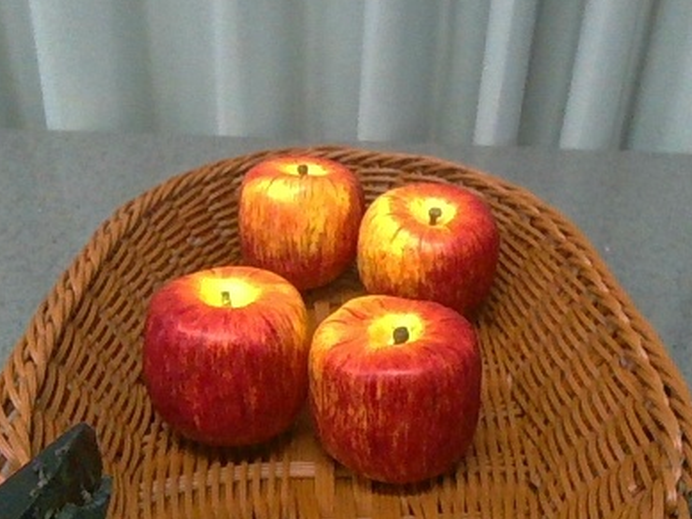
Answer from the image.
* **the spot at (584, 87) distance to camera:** 25.6in.
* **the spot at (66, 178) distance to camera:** 22.2in.
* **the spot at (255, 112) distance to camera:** 26.3in.
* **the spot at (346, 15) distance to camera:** 25.4in.
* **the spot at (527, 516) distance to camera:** 10.3in.
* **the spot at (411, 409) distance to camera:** 9.7in.
